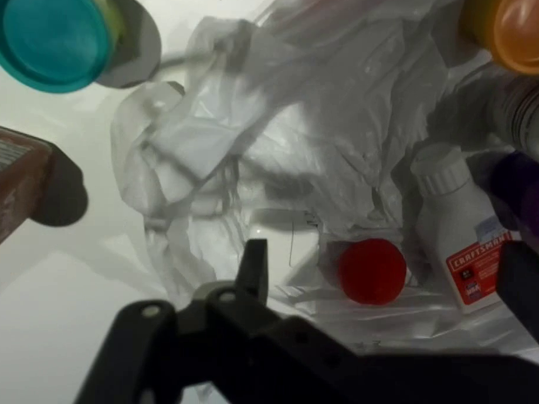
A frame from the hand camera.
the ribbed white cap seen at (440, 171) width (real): 3 cm.
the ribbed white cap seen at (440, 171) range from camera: 26 cm.
